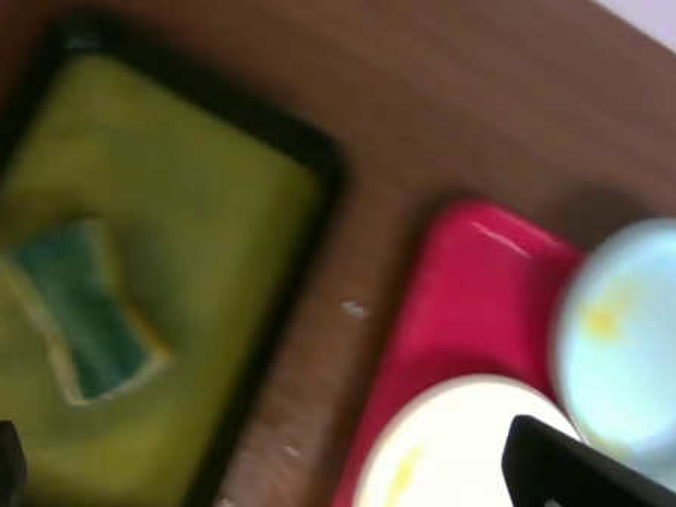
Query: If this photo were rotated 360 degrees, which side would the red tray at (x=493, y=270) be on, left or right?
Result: right
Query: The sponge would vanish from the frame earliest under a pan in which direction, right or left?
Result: right
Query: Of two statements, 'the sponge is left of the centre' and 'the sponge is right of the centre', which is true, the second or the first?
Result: the first
